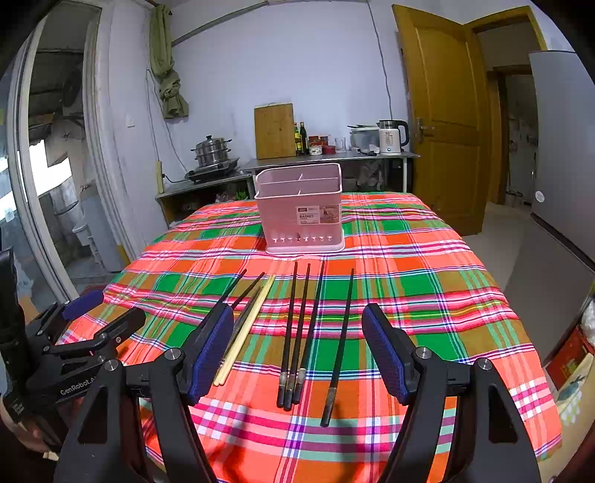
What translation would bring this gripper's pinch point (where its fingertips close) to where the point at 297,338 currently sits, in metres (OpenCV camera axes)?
(0.001, 0.065, 0.118)

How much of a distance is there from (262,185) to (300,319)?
0.827 feet

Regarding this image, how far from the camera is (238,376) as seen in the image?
0.687 ft

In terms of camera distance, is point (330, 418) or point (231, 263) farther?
point (231, 263)

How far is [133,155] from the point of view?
1135 mm

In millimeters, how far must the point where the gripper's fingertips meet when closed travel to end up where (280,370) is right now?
123

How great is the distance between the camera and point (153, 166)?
1.335 m

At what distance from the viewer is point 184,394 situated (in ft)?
0.189

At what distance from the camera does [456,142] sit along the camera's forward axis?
1290 mm

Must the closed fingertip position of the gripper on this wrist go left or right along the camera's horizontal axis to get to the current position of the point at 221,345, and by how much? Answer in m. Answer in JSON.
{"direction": "left", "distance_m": 0.034}

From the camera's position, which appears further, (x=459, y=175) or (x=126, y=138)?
(x=459, y=175)

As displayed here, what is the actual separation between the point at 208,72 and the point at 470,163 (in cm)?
230.0

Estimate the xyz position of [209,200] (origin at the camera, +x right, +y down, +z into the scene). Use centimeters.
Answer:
(-64.7, -37.1, 160.9)

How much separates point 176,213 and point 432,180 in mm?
1990

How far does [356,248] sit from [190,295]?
299 millimetres

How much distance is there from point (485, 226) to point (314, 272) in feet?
8.016

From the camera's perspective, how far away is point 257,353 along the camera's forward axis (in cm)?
23.6

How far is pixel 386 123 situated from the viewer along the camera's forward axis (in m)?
1.227

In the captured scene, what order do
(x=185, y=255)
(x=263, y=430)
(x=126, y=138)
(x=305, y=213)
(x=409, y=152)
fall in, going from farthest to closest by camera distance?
(x=409, y=152), (x=126, y=138), (x=185, y=255), (x=305, y=213), (x=263, y=430)

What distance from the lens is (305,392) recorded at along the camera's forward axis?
0.188 m

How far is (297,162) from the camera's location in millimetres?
1387

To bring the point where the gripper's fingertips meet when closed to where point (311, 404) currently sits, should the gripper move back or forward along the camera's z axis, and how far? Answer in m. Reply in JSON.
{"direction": "forward", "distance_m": 0.046}

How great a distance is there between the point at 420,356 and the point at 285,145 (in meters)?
1.800

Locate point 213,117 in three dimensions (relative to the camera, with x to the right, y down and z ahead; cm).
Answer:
(-69.0, -110.7, 159.6)

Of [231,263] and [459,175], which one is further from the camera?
[459,175]

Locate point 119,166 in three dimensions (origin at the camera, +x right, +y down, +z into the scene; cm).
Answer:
(-109.1, -51.5, 103.5)

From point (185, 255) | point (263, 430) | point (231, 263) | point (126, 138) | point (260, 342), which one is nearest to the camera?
point (263, 430)
